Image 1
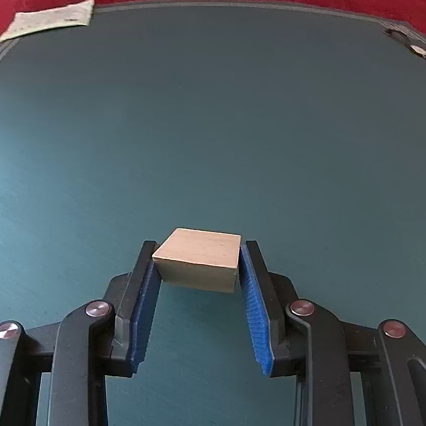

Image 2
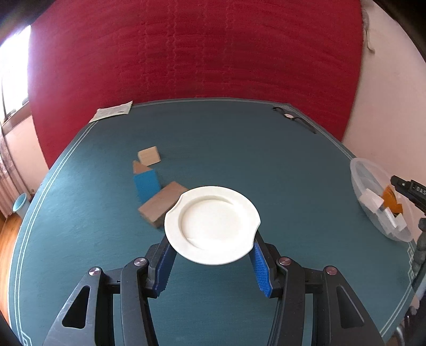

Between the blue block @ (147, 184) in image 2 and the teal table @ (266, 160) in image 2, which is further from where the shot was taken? the teal table
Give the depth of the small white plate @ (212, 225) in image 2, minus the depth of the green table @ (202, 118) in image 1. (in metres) -0.122 m
